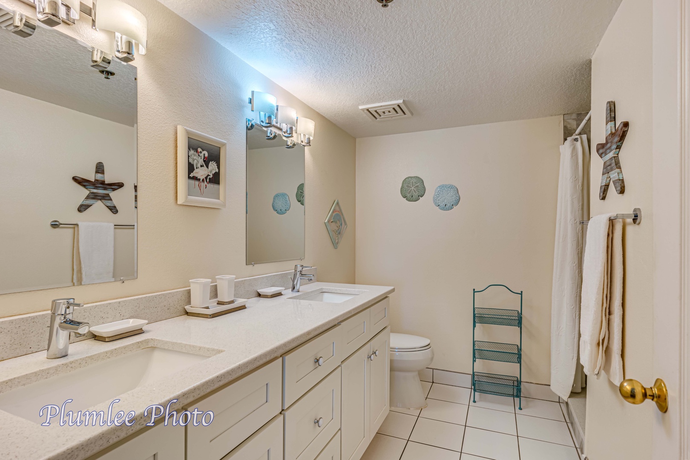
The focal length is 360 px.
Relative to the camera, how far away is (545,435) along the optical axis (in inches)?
90.4

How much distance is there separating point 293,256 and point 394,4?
5.13 ft

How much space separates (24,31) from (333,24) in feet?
3.65

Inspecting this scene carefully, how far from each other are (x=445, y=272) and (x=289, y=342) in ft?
7.26

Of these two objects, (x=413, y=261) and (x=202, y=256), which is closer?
(x=202, y=256)

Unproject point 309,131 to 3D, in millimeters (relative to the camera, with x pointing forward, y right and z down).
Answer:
(2359, -235, -644)

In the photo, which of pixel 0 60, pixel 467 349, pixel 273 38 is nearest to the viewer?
pixel 0 60

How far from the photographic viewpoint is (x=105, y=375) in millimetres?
1064

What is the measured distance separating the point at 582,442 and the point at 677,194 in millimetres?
2147

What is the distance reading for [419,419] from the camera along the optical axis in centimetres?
251

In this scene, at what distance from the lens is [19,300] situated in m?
1.06

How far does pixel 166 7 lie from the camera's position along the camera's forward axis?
4.98ft

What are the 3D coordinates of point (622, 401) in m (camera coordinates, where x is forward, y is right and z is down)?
(1.37, 1.05, 0.65)

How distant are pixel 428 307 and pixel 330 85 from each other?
2.02 m

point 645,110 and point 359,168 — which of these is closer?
point 645,110

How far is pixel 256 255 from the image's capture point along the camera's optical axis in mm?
2086

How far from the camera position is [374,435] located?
208 centimetres

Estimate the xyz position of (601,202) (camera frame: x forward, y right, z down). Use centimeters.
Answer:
(173, 122, -13)

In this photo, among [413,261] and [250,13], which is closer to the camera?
[250,13]

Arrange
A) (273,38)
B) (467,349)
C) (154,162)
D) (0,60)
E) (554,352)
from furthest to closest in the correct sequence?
(467,349) → (554,352) → (273,38) → (154,162) → (0,60)

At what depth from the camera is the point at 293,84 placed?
2.27 metres

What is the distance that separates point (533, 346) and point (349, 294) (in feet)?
5.44

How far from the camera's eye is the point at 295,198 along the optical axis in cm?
247
